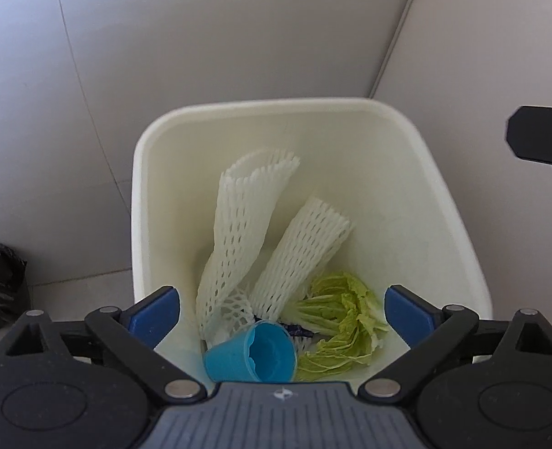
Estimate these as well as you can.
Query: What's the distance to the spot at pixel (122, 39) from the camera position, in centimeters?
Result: approx. 26.4 centimetres
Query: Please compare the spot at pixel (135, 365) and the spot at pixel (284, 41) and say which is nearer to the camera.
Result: the spot at pixel (135, 365)
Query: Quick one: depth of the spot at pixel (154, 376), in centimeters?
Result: approx. 6.3 centimetres
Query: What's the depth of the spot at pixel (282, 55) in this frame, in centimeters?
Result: approx. 33.9 centimetres
